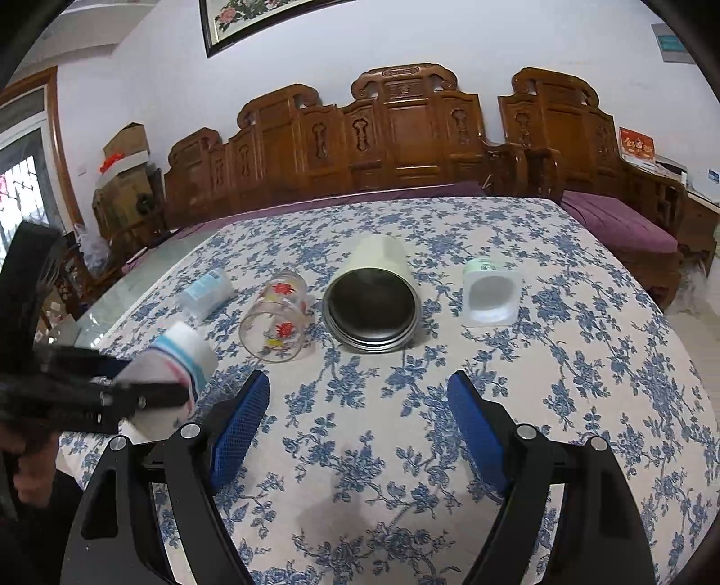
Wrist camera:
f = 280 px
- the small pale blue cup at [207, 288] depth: 36.3 centimeters
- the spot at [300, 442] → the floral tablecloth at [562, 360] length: 24.9 centimeters
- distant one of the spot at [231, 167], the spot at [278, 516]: The spot at [231, 167]
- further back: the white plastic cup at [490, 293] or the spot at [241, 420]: The white plastic cup at [490, 293]
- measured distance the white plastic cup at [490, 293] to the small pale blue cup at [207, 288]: 36.9 centimeters
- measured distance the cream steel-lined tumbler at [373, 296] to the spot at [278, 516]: 21.5 centimeters
